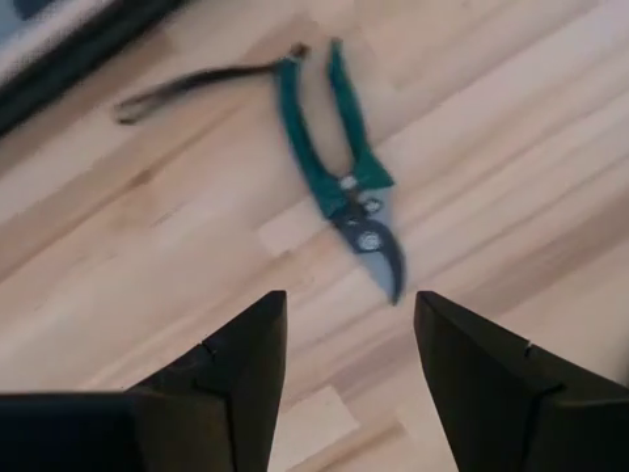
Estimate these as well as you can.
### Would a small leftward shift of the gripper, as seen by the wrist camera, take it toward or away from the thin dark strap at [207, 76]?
Toward

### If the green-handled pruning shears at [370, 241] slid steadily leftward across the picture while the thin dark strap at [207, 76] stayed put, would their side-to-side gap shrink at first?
Yes

